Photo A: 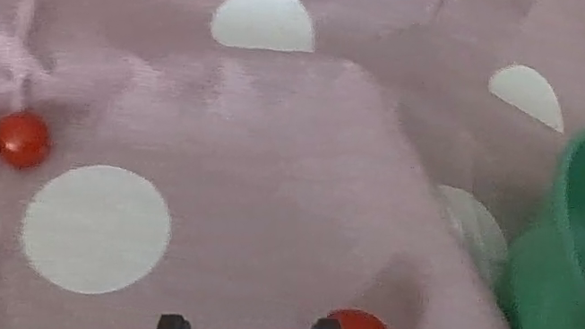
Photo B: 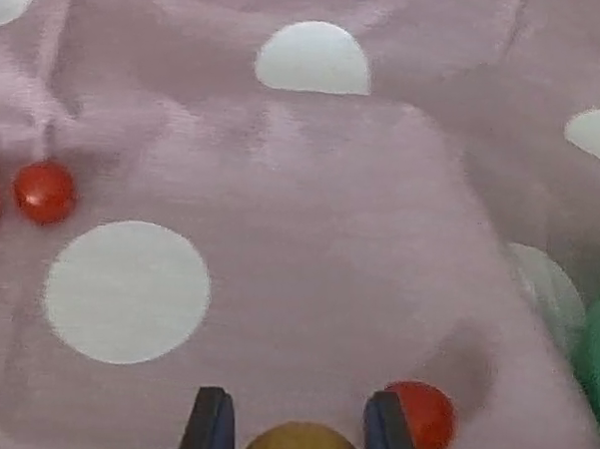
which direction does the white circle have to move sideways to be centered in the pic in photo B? right
